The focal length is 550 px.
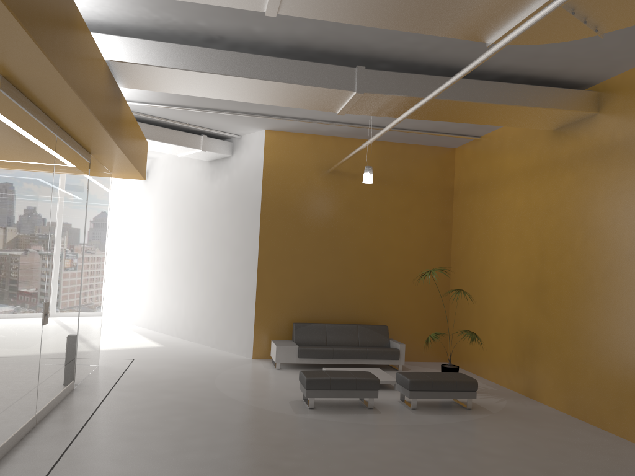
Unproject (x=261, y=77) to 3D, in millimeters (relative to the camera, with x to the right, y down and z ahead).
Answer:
(-653, -1887, 6472)

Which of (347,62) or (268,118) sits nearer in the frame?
(347,62)

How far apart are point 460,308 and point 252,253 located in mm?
4296

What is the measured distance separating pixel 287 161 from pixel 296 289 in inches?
100

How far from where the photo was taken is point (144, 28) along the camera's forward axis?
6337mm

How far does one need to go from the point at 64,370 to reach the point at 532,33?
6642 mm

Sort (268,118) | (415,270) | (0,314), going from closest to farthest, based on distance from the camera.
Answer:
(0,314), (268,118), (415,270)

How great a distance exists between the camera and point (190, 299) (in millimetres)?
12647

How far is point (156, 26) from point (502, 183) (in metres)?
6.28

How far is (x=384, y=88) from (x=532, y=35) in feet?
6.71

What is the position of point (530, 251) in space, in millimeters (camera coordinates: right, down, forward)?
(3368, 221, 8696)

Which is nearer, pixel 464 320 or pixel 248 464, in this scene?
pixel 248 464

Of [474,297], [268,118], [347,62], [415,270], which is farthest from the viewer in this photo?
[415,270]

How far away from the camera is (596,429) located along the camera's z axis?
6.89 metres

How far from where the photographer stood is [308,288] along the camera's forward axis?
35.8ft

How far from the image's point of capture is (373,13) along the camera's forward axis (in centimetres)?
482

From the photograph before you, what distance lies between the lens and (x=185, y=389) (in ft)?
25.9

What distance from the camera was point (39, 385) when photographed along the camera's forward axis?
601cm

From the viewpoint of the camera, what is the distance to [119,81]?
270 inches

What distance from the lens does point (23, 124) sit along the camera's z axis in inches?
198

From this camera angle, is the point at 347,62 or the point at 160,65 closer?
the point at 160,65

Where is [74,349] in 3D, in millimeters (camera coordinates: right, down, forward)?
(-3338, 1539, 7560)

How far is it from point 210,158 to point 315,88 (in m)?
6.00
